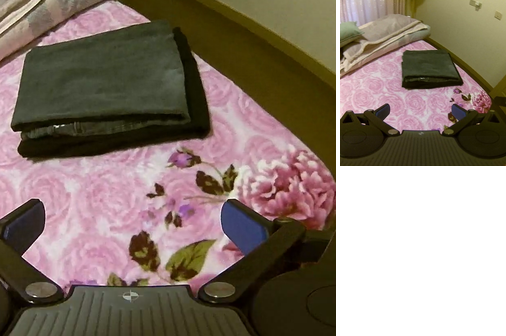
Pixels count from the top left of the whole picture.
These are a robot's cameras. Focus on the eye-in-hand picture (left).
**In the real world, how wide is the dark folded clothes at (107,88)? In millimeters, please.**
around 419mm

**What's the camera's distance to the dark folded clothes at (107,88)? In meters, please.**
around 0.638m

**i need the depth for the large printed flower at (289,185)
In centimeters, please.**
around 46.5cm

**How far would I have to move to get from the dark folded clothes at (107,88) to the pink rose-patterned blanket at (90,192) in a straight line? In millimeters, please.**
around 227mm

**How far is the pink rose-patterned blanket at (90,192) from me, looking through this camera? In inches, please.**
around 20.8in

